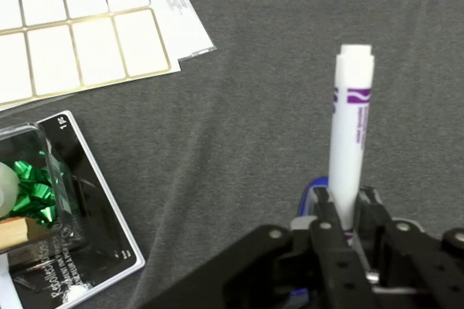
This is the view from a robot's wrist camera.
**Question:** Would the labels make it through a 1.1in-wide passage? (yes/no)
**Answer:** No

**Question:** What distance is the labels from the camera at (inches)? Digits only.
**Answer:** 17.0

